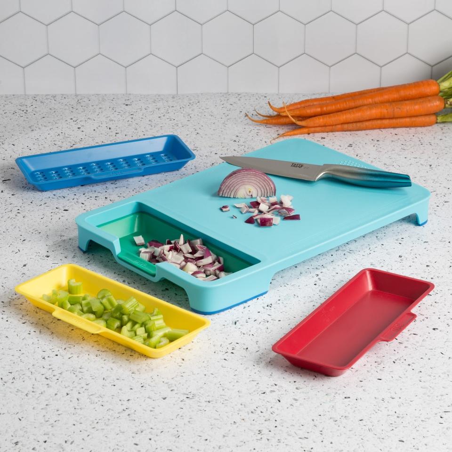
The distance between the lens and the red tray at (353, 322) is 3.8 ft.
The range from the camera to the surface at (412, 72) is 6.2 ft.
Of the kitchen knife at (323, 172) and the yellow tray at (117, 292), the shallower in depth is the yellow tray.
